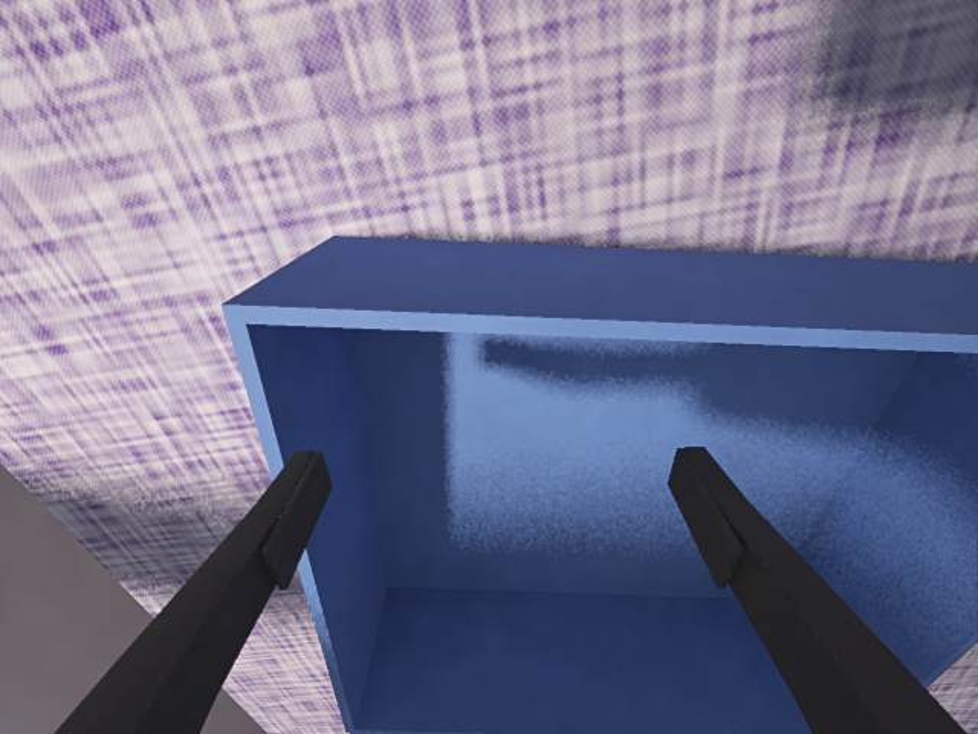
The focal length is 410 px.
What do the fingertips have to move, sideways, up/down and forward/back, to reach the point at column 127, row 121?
13.9 cm left, 8.6 cm up and 9.1 cm forward

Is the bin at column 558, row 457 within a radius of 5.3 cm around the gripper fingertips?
no

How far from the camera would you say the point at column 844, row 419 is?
about 21.4 cm

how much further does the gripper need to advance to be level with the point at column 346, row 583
about 2.7 cm

